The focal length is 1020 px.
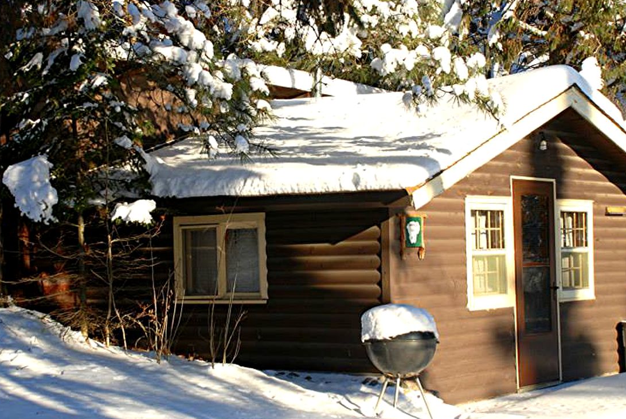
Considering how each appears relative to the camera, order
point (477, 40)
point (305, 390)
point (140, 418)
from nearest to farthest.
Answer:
1. point (140, 418)
2. point (305, 390)
3. point (477, 40)

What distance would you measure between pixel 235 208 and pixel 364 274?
192 centimetres

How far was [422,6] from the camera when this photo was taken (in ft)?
57.0

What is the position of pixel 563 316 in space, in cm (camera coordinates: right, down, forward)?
(341, 145, 1389)

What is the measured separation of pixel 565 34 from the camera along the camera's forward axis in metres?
18.5

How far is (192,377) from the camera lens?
10790mm

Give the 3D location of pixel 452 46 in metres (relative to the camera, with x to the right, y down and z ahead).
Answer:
(2.40, -2.82, 17.51)

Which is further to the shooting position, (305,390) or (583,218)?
(583,218)

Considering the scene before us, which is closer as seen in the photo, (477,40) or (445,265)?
(445,265)

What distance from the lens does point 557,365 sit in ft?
44.9

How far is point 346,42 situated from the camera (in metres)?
16.5

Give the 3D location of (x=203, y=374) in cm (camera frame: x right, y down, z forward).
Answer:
(-118, 178, 1101)

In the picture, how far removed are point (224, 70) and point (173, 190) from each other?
159cm

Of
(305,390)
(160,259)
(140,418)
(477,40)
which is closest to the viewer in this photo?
(140,418)

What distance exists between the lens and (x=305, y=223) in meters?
11.6

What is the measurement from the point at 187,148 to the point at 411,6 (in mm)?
4892

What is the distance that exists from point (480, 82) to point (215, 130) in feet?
10.4

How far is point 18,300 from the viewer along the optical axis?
12.7 metres

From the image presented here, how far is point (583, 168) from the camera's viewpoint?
1445cm

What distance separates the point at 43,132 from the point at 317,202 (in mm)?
3386

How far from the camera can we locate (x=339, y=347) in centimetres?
1132

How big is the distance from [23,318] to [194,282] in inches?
83.0

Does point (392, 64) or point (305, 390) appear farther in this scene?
point (392, 64)
